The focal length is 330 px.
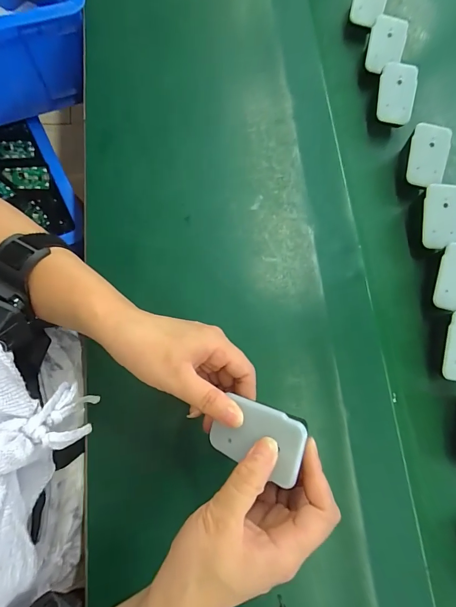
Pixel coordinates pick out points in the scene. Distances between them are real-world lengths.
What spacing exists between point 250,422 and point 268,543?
2.70 inches

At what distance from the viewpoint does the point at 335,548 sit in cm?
29.9

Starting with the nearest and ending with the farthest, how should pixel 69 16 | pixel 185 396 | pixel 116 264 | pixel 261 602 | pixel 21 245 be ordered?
pixel 185 396 → pixel 21 245 → pixel 261 602 → pixel 116 264 → pixel 69 16

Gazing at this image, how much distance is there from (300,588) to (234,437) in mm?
174

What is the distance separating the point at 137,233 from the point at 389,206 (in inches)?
11.66

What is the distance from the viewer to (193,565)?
7.43 inches

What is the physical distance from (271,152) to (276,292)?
0.169 m

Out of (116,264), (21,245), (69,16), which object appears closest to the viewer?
(21,245)

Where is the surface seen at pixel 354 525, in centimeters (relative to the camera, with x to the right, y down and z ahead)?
(11.5, 20.2, 30.2)

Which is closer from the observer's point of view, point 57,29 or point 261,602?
point 261,602

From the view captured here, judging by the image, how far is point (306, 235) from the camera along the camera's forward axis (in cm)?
36.3

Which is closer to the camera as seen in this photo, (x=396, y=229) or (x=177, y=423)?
(x=177, y=423)

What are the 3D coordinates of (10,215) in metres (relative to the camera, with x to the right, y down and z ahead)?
(-0.188, -0.076, 0.287)

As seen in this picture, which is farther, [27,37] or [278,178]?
[27,37]

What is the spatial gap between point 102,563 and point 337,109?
0.540 metres

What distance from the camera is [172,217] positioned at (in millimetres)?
368

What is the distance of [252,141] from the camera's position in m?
0.394

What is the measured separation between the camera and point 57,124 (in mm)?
1162

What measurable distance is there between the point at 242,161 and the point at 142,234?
14.5 centimetres

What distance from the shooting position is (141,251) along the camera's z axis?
0.365m

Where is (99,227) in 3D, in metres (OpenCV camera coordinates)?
(-0.141, -0.083, 0.363)

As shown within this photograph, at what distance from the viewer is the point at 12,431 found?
187 millimetres

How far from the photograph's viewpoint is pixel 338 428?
0.332 metres
